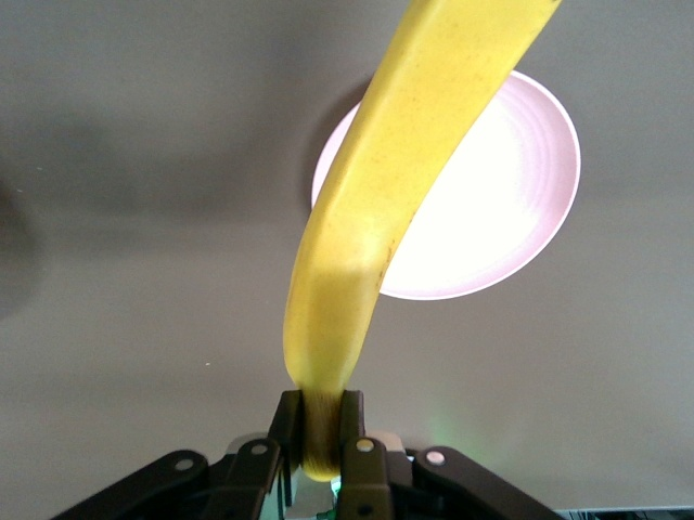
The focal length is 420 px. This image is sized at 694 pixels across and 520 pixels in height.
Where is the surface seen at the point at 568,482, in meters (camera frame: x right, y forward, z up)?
(0.354, 0.672, -0.358)

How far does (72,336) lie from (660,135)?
555 millimetres

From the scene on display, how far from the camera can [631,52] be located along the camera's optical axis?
27.5cm

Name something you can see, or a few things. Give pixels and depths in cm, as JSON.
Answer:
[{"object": "banana", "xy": [401, 207], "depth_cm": 12.1}, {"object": "pink plate", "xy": [488, 217], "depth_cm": 34.2}]

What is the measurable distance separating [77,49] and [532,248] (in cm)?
35.6

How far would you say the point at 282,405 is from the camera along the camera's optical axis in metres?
0.15

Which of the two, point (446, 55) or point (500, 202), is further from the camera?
point (500, 202)

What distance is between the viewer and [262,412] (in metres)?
0.52

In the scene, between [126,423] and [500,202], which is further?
[126,423]

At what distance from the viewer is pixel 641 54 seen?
10.84 inches

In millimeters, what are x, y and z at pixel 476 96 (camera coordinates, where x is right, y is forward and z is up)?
(33, 109, 43)

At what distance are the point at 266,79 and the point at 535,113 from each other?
0.18 m

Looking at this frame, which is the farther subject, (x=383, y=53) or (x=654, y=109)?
(x=654, y=109)

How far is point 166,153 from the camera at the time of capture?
12.11 inches

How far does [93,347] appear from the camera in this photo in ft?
1.43

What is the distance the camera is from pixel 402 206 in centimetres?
12.1

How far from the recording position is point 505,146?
304mm

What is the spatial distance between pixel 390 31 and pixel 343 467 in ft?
0.83
